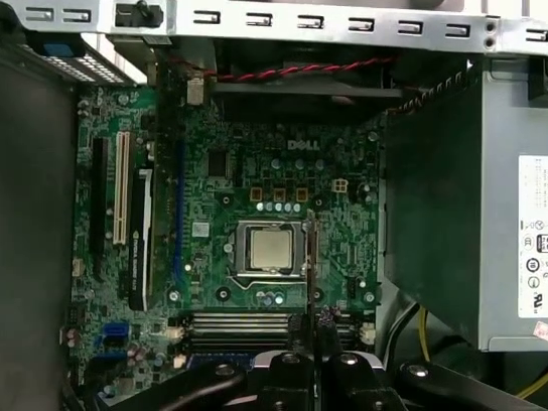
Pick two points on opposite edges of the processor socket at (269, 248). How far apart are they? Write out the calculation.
Physical size: about 4.5 cm
Endpoints: (269, 221), (269, 277)
Apparent size = 277 - 221 = 56 px
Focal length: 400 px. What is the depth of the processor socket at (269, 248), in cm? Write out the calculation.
Distance = focal length * physical size / apparent size = 400 * 4.5 / 56 = 32.1 cm
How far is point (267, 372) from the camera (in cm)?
10.6
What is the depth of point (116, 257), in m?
0.315
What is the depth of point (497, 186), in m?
0.190
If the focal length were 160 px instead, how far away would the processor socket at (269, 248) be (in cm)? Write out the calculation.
Distance = focal length * physical size / apparent size = 160 * 4.5 / 56 = 12.9 cm
